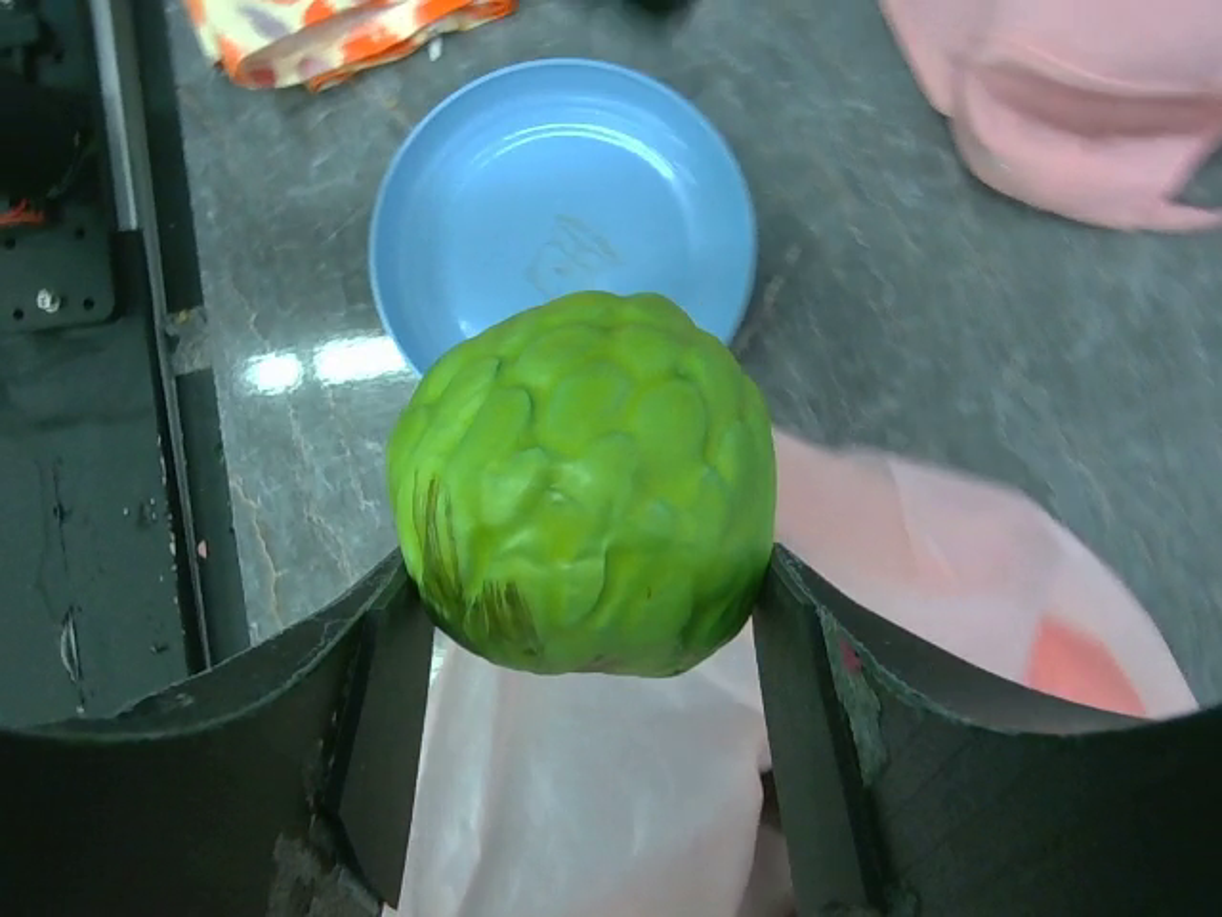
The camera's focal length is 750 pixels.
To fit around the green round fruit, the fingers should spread six centimetres.
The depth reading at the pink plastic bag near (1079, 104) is thirty-six centimetres.
